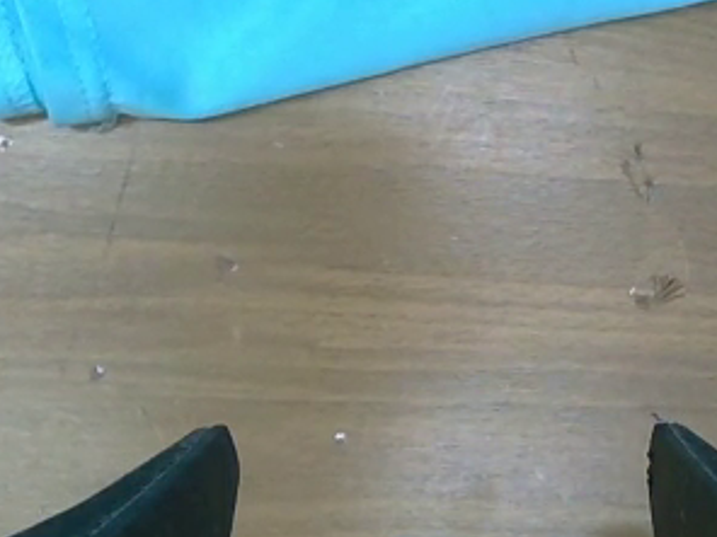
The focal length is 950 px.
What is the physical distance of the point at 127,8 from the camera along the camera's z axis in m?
0.25

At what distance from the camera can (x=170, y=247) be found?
0.28m

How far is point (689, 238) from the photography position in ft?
0.89

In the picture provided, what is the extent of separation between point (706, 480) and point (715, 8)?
7.64 inches

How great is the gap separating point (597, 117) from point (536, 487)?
4.37 inches

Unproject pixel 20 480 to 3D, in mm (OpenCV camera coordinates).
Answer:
(-96, 61, 283)

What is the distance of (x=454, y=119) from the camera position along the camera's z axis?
0.27 meters

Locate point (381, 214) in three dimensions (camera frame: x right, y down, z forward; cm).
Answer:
(0.7, -1.5, 27.2)

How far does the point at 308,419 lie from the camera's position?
0.28 m

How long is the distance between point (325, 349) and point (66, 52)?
103mm

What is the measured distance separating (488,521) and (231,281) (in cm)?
10.4

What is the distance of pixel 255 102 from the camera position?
0.26m

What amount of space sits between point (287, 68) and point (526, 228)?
8.0 cm

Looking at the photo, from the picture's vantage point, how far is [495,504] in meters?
0.28

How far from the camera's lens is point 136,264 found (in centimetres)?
27.5

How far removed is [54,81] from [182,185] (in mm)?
43

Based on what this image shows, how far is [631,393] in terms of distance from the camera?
0.908 feet

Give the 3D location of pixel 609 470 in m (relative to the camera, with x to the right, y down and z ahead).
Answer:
(0.076, 0.061, 0.279)
